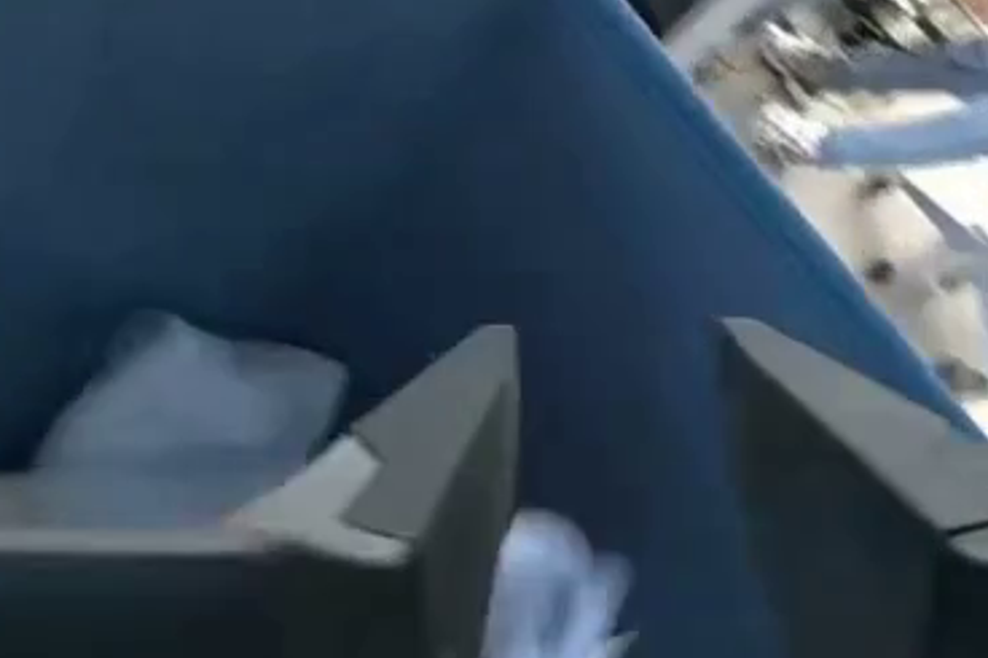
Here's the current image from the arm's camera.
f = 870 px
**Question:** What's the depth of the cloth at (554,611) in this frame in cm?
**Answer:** 23.3

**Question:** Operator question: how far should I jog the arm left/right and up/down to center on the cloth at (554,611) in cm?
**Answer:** left 0.3, then down 12.7

